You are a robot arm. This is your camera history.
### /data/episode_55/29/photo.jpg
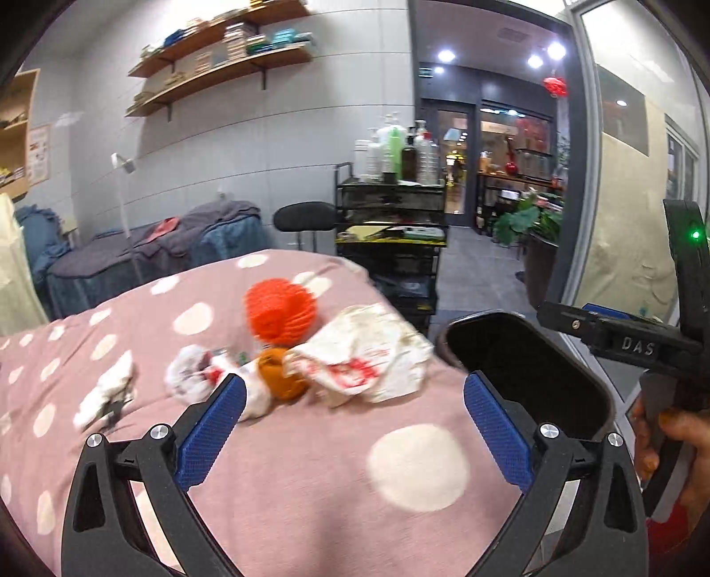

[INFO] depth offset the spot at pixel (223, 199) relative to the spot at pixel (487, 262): -1.455 meters.
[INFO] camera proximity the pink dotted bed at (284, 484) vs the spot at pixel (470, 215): The pink dotted bed at (284, 484).
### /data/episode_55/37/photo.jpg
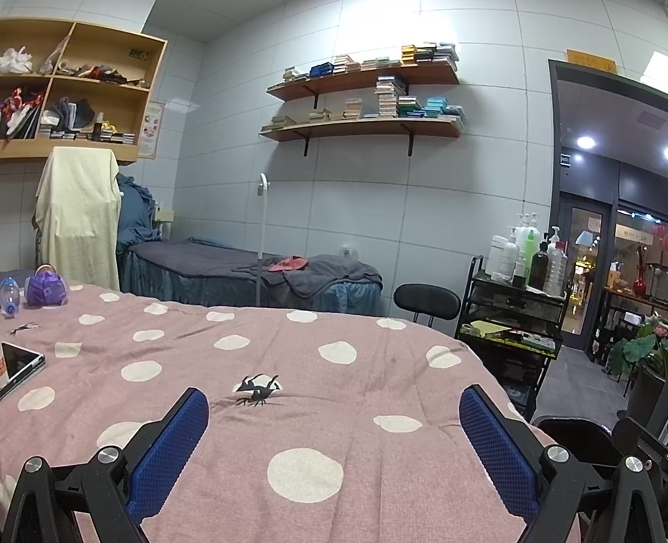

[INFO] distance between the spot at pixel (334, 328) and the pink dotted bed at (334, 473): 0.415 meters.
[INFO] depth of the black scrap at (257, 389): 0.387 meters.
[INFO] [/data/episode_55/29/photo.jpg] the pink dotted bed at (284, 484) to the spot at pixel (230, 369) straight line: 0.149 meters.
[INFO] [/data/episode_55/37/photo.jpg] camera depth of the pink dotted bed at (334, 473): 0.236 meters.
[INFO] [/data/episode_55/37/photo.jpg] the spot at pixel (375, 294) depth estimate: 1.400 meters.
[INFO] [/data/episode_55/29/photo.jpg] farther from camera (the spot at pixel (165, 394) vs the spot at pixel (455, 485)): The spot at pixel (165, 394).
